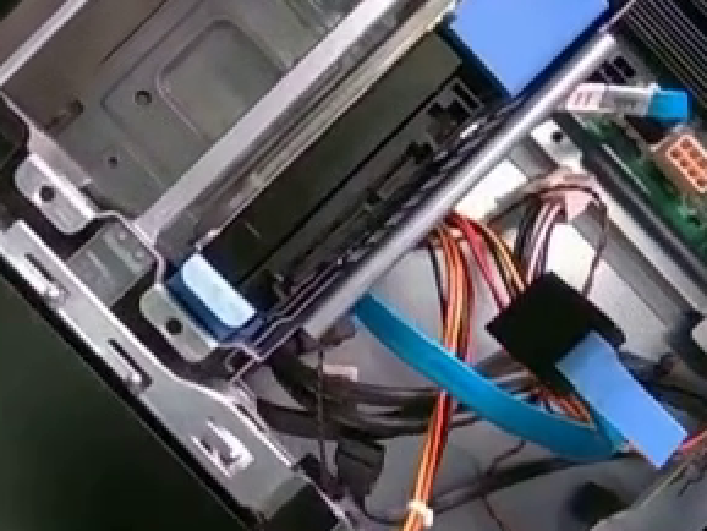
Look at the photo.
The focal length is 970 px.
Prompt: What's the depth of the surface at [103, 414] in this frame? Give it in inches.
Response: approximately 6.8 in

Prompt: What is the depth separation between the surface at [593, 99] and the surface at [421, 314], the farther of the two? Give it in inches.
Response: approximately 2.2 in

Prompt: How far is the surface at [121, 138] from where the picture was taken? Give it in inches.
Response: approximately 13.3 in

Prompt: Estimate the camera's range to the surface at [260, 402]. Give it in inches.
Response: approximately 11.7 in

